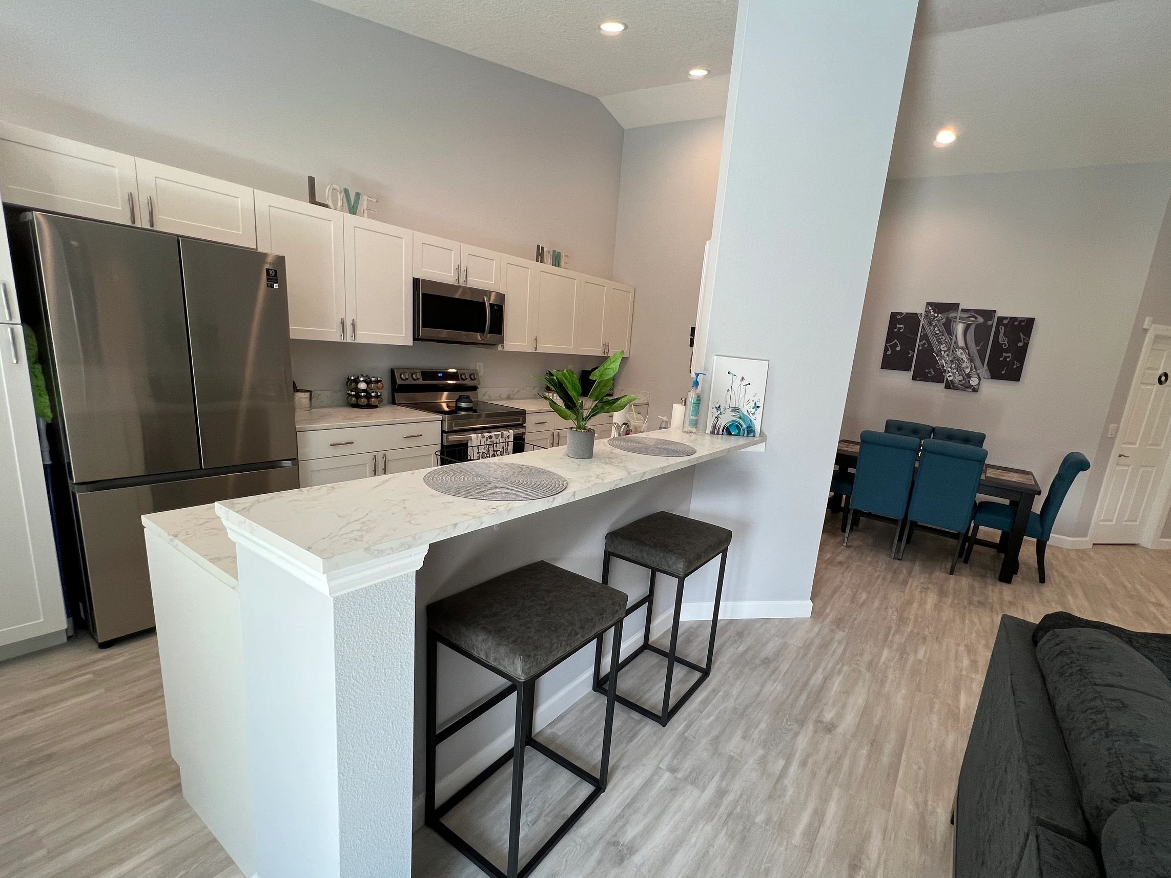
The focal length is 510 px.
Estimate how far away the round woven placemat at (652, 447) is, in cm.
202.1
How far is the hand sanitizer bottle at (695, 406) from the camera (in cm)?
253.9
